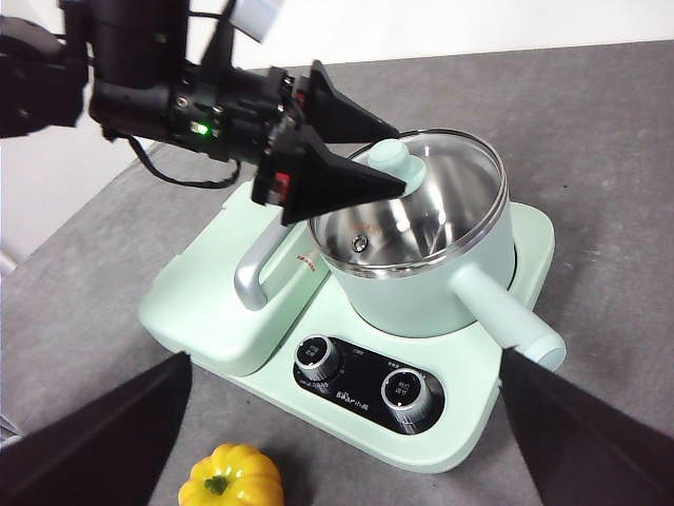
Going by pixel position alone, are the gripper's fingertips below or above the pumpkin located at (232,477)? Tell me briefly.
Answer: The gripper's fingertips appear above the pumpkin located at (232,477) in the photo.
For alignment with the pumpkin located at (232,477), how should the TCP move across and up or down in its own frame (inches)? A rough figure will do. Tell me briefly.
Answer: Roughly 3 inches to the left and 9 inches down.
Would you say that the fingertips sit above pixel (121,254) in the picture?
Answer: No.
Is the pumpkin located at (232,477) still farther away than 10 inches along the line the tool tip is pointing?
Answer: no
